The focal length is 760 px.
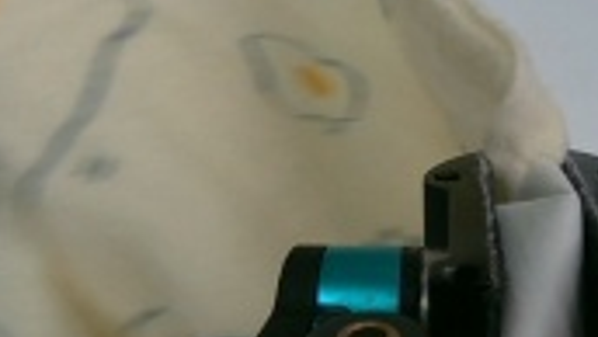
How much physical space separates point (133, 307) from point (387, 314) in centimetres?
9.5

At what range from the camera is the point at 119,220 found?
171mm

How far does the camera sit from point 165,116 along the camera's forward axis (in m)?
0.18

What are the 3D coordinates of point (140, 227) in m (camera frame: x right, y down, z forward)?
(-0.033, 0.013, 0.170)

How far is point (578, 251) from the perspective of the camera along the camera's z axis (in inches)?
3.36

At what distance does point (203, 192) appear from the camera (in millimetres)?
174

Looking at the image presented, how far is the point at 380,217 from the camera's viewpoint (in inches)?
6.63

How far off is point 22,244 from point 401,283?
4.21 inches

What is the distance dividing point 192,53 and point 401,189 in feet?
0.21

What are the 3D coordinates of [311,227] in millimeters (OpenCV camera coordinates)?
(3, 13, 169)

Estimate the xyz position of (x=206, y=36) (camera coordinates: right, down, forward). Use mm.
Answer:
(-22, -33, 197)

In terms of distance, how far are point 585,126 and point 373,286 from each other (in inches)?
4.62

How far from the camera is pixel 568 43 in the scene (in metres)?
0.20

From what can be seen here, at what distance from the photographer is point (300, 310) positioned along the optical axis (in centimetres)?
8.1

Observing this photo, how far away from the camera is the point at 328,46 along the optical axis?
0.19m

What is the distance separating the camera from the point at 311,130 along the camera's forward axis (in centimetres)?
18.0
